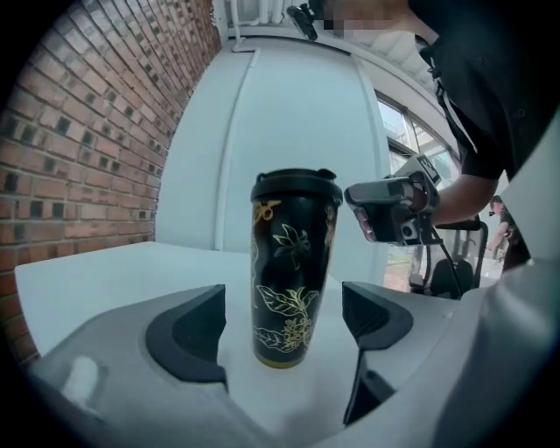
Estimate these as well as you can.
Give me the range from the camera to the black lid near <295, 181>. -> Approximately 8.7cm
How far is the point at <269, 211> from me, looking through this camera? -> Approximately 9.5cm
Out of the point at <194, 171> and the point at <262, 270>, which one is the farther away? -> The point at <194, 171>
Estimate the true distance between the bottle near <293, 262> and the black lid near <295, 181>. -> Approximately 5.7cm
